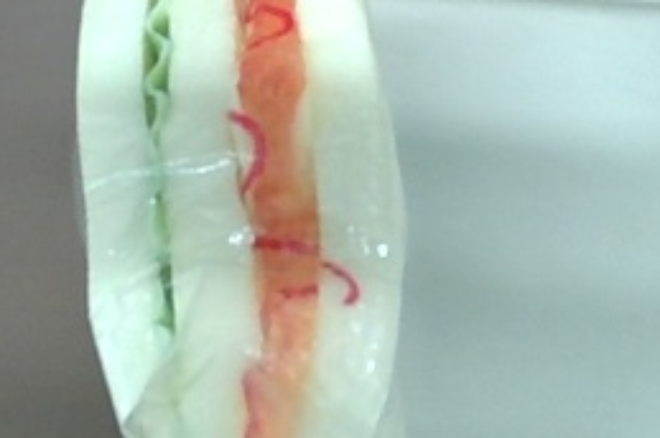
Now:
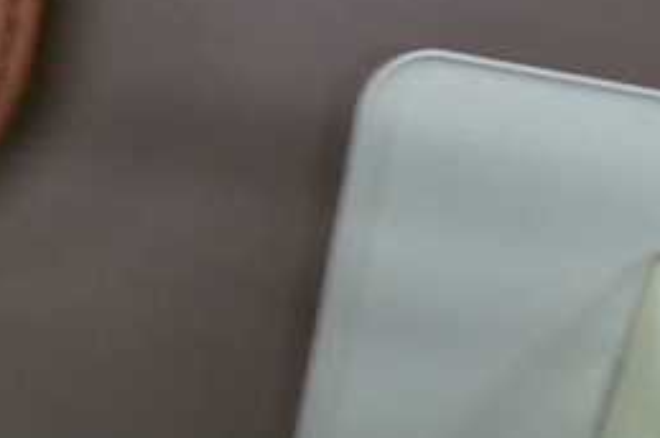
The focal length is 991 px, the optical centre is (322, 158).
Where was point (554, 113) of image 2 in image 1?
[416, 35]
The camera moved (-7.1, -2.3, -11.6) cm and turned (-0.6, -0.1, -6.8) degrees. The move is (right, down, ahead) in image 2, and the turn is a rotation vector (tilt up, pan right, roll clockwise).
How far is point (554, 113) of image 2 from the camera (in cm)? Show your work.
Same point in image 1: (416, 35)
Lens distortion: small
Corrected for the turn = (416, 35) rotated by (0.6, 0.1, 6.8) degrees = (432, 37)
Shift in x = 432 - 554 = -122 px
Pixels from centre = 432 - 322 = 110 px
Depth = (focal length × move right - pixels from centre × move ahead) / shift = (991 × (-7.1) - 110 × (-11.6)) / (-122) = (-7036.1 - (-1276)) / (-122) = -5760.1 / (-122) = 47.2 cm
